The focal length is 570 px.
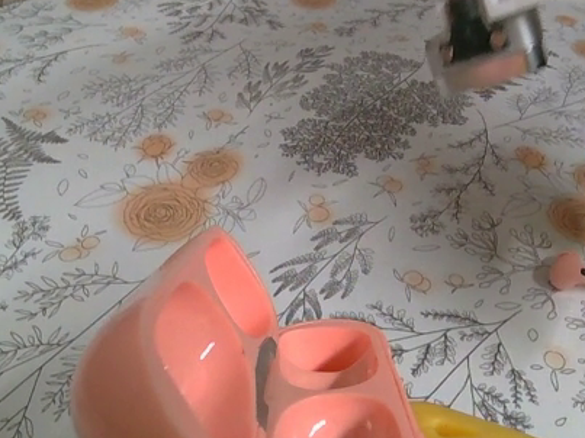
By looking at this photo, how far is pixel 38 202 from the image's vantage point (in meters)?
0.29

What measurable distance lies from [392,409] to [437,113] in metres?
0.31

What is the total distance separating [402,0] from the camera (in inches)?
19.35

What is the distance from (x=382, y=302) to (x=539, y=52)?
0.12 m

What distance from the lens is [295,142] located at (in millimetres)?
336

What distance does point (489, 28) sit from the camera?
7.55 inches

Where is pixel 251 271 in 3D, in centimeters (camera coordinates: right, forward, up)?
(-0.7, 10.4, -1.0)

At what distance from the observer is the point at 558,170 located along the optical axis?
0.32 meters

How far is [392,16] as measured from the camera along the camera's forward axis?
0.47 m

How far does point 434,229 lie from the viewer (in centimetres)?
28.5

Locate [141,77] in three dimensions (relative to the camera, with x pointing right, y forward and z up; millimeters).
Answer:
(-100, 385, 95)

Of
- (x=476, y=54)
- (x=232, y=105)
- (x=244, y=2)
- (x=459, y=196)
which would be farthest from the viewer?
(x=244, y=2)

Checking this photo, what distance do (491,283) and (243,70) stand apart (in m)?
0.23

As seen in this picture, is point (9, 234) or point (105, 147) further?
point (105, 147)

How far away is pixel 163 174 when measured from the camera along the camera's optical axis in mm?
311

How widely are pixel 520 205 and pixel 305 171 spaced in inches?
4.68

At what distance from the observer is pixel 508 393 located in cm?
21.8

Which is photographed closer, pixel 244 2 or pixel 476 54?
pixel 476 54

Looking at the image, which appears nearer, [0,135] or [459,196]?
[459,196]

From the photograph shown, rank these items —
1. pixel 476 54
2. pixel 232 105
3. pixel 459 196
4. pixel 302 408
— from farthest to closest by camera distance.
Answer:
pixel 232 105 → pixel 459 196 → pixel 476 54 → pixel 302 408

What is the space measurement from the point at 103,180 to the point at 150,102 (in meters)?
0.08

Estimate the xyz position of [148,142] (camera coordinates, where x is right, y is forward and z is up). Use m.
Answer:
(-0.082, 0.332, 0.044)

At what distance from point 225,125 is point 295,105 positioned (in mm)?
49
